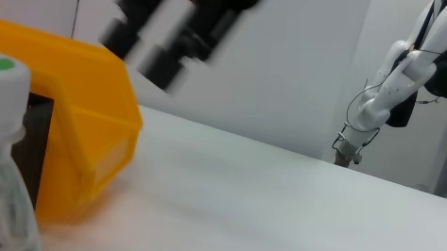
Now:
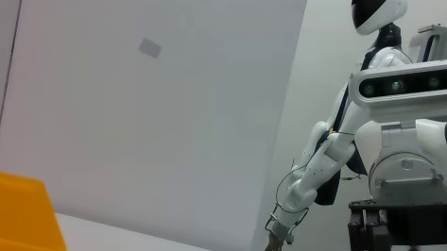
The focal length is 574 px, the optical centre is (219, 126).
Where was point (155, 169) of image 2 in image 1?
[230, 63]
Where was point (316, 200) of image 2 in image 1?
[388, 121]
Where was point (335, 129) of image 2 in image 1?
[417, 47]
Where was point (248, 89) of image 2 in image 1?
out of view
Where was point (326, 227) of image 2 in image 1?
[395, 152]
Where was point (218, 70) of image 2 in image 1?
out of view
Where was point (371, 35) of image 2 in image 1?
out of view
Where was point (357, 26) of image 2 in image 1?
out of view
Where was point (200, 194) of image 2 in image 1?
[275, 92]
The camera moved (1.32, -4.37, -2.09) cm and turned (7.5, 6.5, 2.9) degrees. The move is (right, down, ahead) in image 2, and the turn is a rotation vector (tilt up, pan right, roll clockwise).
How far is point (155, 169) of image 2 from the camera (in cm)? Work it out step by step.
Same point in image 1: (230, 63)
Lens distortion: small
Corrected for the turn = (230, 63) rotated by (-7.5, -6.5, -2.9) degrees = (163, 140)
Disparity in y = 140 − 169 = -29 px
Pixels from centre = 140 − 126 = 14 px
Depth = (focal length × move down − pixels from centre × move ahead) ÷ disparity = (574 × (-4.37) − 14 × (-2.09)) ÷ (-29) = (-2508.38 − (-29.26)) ÷ (-29) = -2479.12 ÷ (-29) = 85.5 cm
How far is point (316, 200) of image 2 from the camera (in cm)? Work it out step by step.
Same point in image 1: (388, 121)
Lens distortion: small
Corrected for the turn = (388, 121) rotated by (-7.5, -6.5, -2.9) degrees = (321, 189)
Disparity in y = 189 − 200 = -11 px
Pixels from centre = 189 − 126 = 63 px
Depth = (focal length × move down − pixels from centre × move ahead) ÷ disparity = (574 × (-4.37) − 63 × (-2.09)) ÷ (-11) = (-2508.38 − (-131.67)) ÷ (-11) = -2376.71 ÷ (-11) = 216.1 cm
